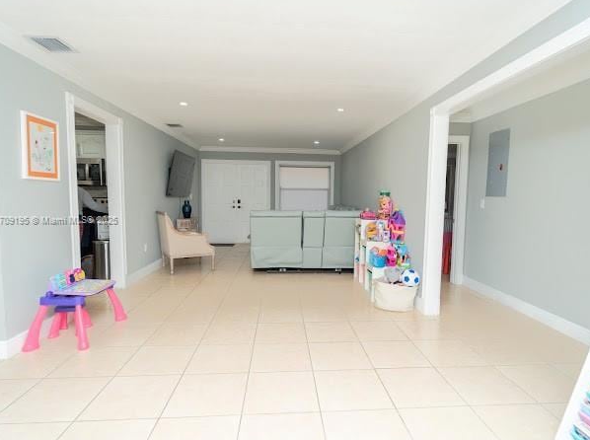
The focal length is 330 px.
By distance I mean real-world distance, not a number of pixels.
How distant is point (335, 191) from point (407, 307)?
5004mm

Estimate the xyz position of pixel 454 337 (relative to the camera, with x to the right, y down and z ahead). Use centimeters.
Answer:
(132, 98, 274)

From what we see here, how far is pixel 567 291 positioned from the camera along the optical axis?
9.35 feet

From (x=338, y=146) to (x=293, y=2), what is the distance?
5.52m

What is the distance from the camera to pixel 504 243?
366 centimetres

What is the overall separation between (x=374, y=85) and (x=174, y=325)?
300 cm

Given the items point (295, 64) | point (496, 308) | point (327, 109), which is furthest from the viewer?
point (327, 109)

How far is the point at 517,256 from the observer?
345cm

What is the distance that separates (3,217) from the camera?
2227mm

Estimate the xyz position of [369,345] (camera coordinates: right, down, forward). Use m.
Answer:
(0.58, 0.98, 2.56)

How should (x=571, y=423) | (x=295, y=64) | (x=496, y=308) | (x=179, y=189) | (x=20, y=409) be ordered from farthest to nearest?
(x=179, y=189) > (x=496, y=308) > (x=295, y=64) > (x=20, y=409) > (x=571, y=423)

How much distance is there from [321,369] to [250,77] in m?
2.60

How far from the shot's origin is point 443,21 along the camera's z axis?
2142 millimetres

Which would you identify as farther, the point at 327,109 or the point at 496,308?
the point at 327,109

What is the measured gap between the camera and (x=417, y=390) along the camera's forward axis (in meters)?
1.97

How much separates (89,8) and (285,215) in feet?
10.7

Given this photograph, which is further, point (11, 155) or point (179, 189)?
point (179, 189)

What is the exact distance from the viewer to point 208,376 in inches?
81.9

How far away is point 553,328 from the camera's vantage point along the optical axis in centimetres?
296

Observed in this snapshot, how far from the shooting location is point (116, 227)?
156 inches

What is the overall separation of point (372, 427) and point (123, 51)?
122 inches

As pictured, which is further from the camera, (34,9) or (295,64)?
(295,64)

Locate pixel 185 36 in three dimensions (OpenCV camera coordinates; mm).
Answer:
(-781, -1307, 2337)
